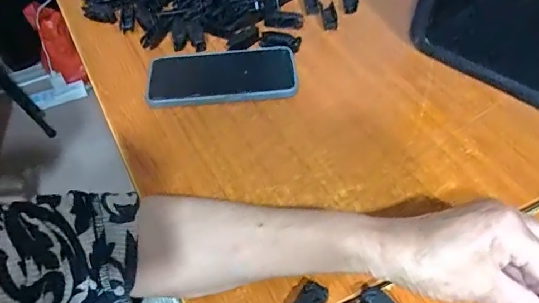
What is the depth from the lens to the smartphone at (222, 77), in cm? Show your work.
Edge pixels: (146, 84), (296, 72)
Actual size parallel to the image plane ~ 16.8 cm
Size in pixels = sqrt((296 - 146)**2 + (84 - 72)**2) = 150 px
Focal length ~ 440 px
Depth = focal length * actual size / size in pixels = 440 * 16.8 / 150 = 49.3 cm
